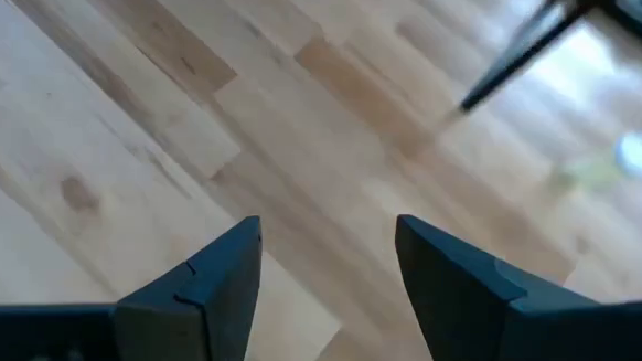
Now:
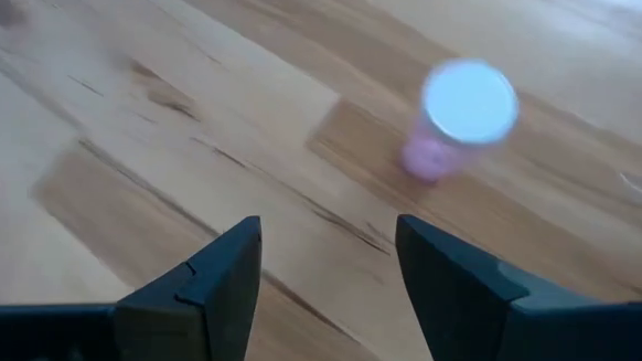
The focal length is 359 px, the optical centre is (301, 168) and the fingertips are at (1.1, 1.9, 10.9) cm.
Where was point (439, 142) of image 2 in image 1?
out of view
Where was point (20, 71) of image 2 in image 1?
[81, 250]
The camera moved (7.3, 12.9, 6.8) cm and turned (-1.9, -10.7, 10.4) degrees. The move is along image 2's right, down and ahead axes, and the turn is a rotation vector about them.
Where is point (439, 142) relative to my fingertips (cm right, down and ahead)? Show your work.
In image 1: out of view, so can't triangulate
Depth by eye: about 11.3 cm
Right of the camera = (x - centre x) * depth / focal length = (439 - 301) * 11.3 / 359 = 4.3 cm
Down from the camera = (y - centre y) * depth / focal length = (142 - 168) * 11.3 / 359 = -0.8 cm
From the fingertips = (right, down, depth) - fingertips = (4.3, -0.8, 11.3) - (1.1, 1.9, 10.9) = (3.2, -2.7, 0.4) cm
If I closed now, would that point be between the fingertips? no
